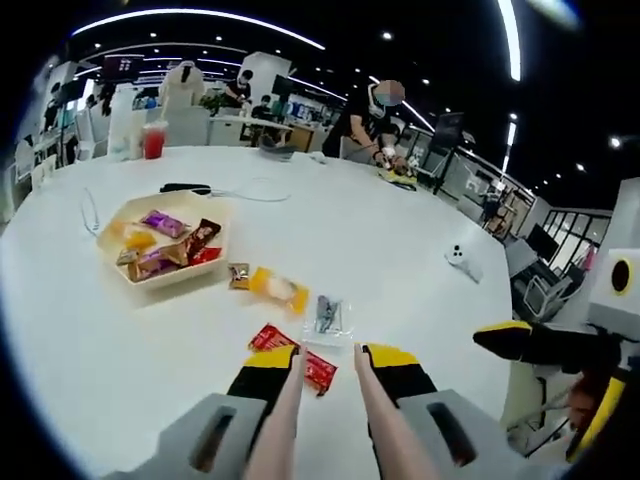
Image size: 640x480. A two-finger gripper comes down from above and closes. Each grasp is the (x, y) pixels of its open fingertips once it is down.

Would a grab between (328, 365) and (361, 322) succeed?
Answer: No

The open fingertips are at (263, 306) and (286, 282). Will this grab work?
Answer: Yes

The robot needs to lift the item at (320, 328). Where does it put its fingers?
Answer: [[287, 320], [323, 290]]

